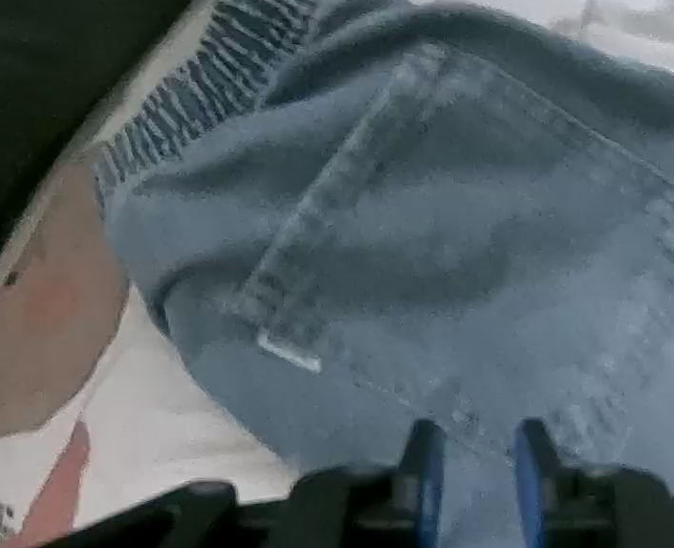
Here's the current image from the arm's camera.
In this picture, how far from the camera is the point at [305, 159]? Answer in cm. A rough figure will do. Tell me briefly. 28 cm.
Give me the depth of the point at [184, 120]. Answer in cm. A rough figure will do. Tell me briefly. Depth: 31 cm.
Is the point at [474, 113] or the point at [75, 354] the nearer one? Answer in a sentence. The point at [474, 113] is closer.
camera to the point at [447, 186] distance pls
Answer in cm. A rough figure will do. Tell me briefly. Around 27 cm.
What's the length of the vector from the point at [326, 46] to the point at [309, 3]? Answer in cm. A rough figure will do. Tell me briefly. About 3 cm.
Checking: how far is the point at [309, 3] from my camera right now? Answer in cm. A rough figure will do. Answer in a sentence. I'd estimate 31 cm.
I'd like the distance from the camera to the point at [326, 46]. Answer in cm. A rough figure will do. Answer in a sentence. It's about 30 cm away.
